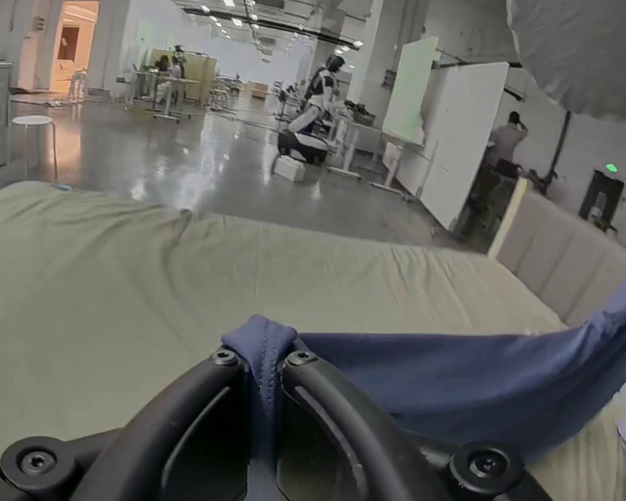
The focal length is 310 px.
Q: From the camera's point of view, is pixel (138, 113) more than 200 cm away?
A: yes
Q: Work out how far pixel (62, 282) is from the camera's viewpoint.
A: 51 cm
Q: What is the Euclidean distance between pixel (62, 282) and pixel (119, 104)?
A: 610 cm
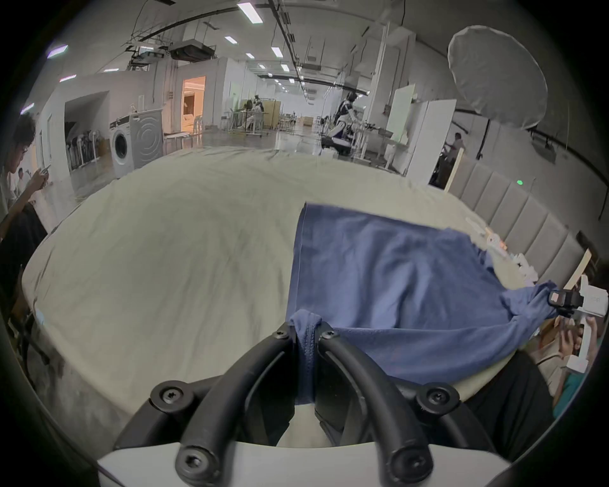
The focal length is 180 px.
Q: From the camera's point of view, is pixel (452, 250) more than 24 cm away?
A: yes
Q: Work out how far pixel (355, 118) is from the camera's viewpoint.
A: 336 cm
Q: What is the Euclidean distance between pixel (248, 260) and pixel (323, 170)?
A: 58 cm
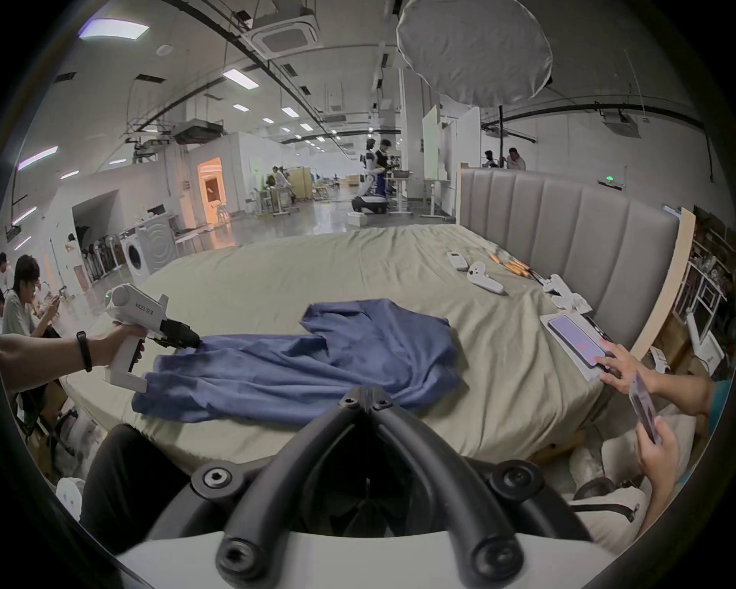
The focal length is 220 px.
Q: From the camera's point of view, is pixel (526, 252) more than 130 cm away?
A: no
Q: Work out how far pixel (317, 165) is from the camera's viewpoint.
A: 642 cm
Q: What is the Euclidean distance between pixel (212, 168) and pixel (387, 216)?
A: 636 cm
